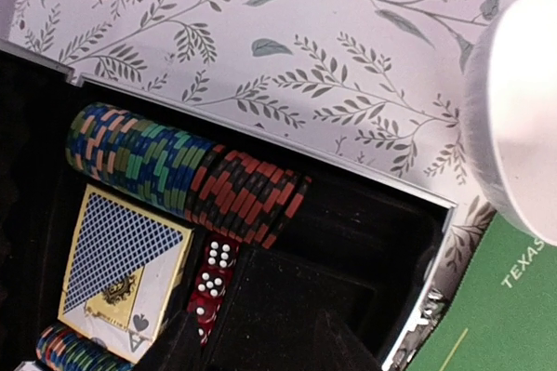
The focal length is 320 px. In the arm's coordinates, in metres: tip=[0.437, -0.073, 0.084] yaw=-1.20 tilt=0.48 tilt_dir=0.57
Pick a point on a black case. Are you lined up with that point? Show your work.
Black case: pixel (349, 261)
Going straight down, the gripper lands at: (272, 264)
Offset right in the image ≈ 0.041 m
Offset up in the image ≈ 0.002 m
Image right, in the arm's axes = (cos(yaw), sin(yaw)) = (cos(-1.20), sin(-1.20)) = (0.362, -0.932)
Image up, in the arm's axes = (-sin(yaw), cos(yaw)) = (0.932, 0.362)
Move = offset right × image right + offset up × image up = 0.041 × (0.362, -0.932) + 0.002 × (0.932, 0.362) = (0.017, -0.037) m
New position = tip + move = (0.437, -0.073) + (0.017, -0.037) = (0.454, -0.110) m
Length of the move = √(0.017² + (-0.037)²) = 0.041 m
Lined up (within 0.02 m)? 0.041 ≥ 0.02, so no
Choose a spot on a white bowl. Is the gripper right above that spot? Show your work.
White bowl: pixel (508, 115)
Going straight down, the gripper lands at: (272, 264)
Offset right in the image ≈ 0.141 m
Offset up in the image ≈ 0.080 m
Image right, in the arm's axes = (cos(yaw), sin(yaw)) = (cos(-1.20), sin(-1.20)) = (0.362, -0.932)
Image up, in the arm's axes = (-sin(yaw), cos(yaw)) = (0.932, 0.362)
Move = offset right × image right + offset up × image up = 0.141 × (0.362, -0.932) + 0.080 × (0.932, 0.362) = (0.126, -0.102) m
New position = tip + move = (0.437, -0.073) + (0.126, -0.102) = (0.563, -0.175) m
Length of the move = √(0.126² + (-0.102)²) = 0.162 m
Lined up (within 0.02 m)? 0.162 ≥ 0.02, so no
